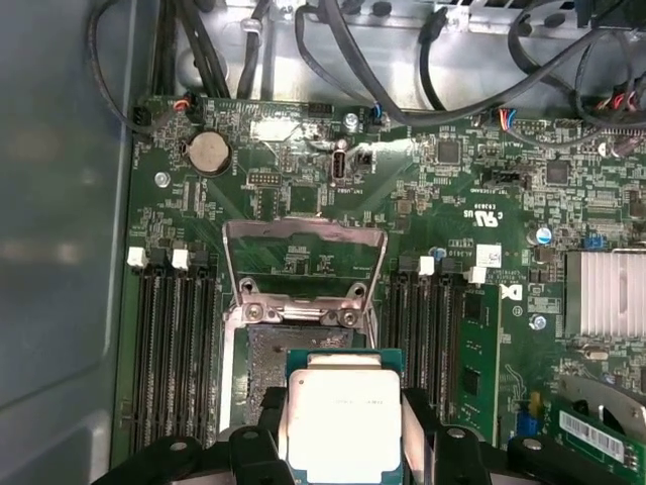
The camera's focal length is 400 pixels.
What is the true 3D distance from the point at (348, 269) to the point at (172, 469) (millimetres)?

127

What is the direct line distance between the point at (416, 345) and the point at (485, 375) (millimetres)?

35

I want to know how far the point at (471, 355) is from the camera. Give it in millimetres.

184

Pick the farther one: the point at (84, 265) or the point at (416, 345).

point at (416, 345)

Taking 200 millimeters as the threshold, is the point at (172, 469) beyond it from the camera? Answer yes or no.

No

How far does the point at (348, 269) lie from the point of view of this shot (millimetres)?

203

